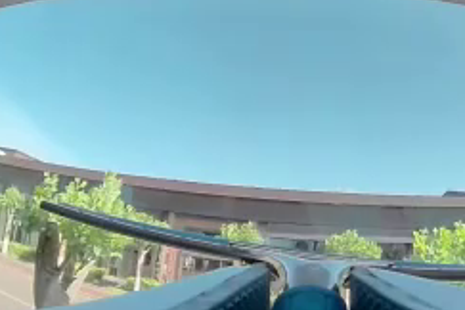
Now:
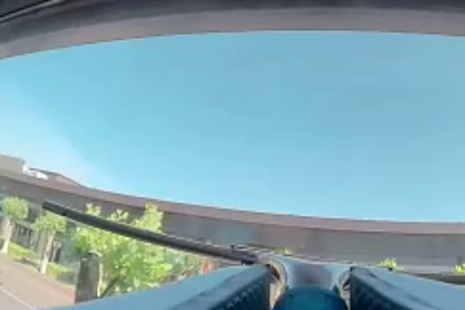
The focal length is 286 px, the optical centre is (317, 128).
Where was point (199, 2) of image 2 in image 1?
out of view
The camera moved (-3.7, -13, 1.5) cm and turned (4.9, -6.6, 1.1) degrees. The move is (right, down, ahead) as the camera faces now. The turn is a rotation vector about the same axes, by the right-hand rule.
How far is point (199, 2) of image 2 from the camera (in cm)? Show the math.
Match in image 1: out of view, so can't triangulate
Depth ≈ 49.2 cm
